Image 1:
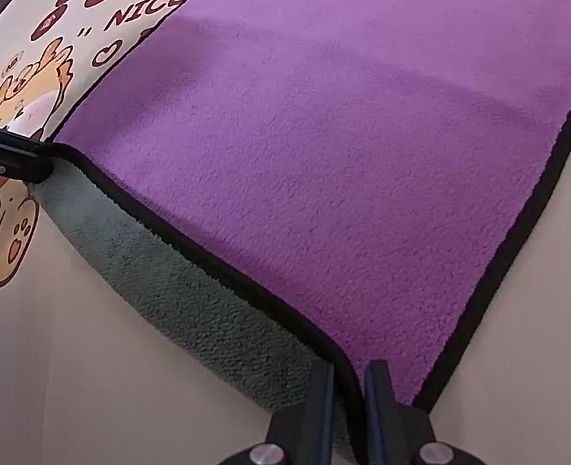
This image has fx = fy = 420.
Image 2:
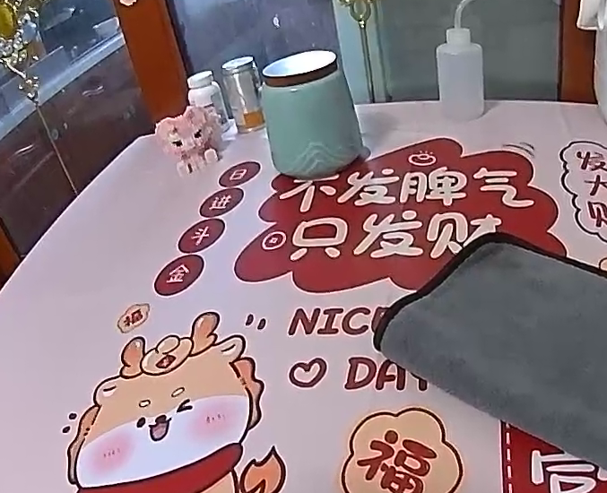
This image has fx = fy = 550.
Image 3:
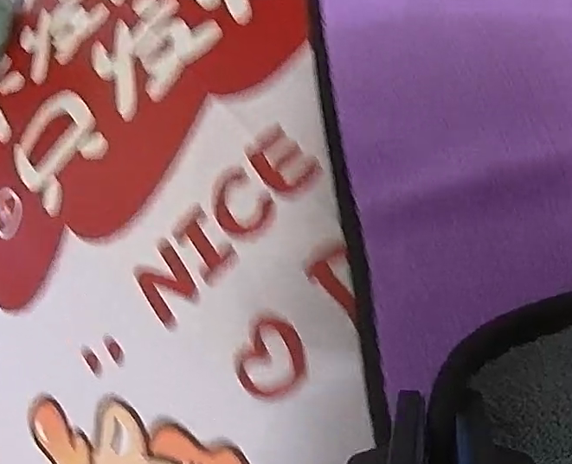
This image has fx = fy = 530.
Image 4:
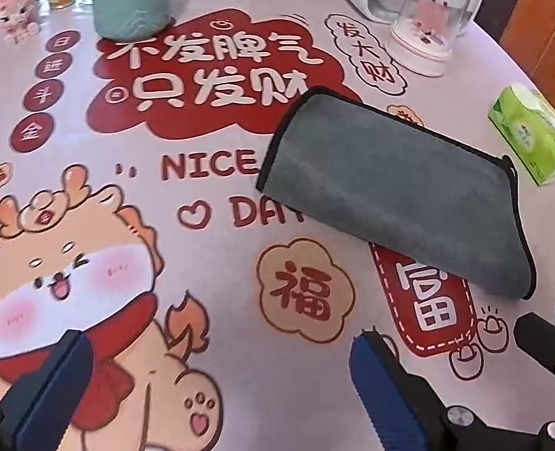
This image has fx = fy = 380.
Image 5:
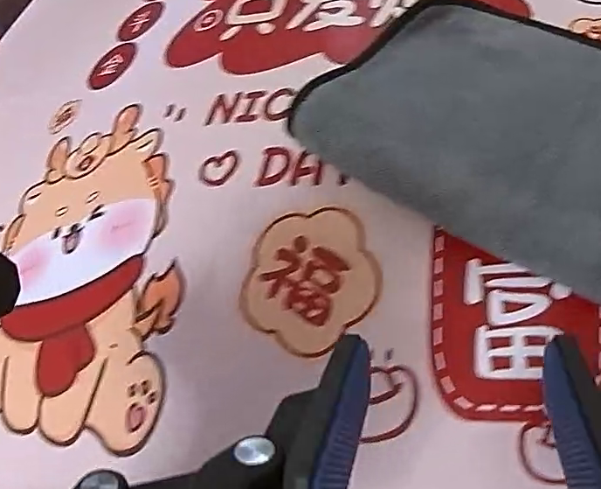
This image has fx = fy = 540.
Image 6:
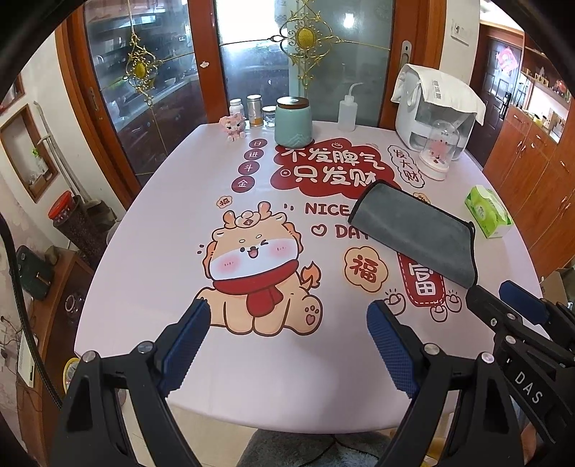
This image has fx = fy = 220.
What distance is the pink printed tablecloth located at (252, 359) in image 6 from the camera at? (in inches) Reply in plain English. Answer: The depth is 11.1 in.
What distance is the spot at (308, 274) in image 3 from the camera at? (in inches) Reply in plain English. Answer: Looks like 7.9 in.
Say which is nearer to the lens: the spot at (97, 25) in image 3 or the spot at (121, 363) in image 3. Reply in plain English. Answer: Going with the spot at (121, 363) in image 3.
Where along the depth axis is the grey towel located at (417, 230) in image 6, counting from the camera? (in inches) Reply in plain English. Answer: Depth: 15.8 in.
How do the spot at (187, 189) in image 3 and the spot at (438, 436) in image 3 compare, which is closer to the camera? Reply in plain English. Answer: Pretty sure it's the spot at (438, 436) in image 3.
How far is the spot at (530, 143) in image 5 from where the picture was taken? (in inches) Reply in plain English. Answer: Roughly 11.4 in.
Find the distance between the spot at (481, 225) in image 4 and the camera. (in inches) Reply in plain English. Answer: Estimated at 14.2 in.
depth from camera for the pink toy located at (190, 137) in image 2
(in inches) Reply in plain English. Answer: Depth: 30.1 in.
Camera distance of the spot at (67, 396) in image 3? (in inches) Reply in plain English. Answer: 9.1 in, roughly.
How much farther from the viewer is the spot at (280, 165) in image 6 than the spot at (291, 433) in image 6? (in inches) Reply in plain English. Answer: 13.0 in.
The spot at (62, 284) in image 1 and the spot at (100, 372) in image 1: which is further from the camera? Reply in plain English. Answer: The spot at (62, 284) in image 1, by depth.
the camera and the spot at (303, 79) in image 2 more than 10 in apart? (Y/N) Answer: Y
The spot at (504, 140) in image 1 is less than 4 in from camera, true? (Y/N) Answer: N
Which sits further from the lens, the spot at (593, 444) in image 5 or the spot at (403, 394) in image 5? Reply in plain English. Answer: I'd go with the spot at (403, 394) in image 5.
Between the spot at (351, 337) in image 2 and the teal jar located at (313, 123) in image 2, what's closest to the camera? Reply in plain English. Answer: Closer: the spot at (351, 337) in image 2
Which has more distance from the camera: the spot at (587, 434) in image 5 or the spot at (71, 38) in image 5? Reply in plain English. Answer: I'd go with the spot at (71, 38) in image 5.
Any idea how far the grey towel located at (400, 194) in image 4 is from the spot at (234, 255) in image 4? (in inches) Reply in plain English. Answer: It comes to 6.9 in.
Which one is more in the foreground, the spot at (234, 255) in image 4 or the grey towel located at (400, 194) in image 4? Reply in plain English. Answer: That would be the spot at (234, 255) in image 4.
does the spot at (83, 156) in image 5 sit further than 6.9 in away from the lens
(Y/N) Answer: Y
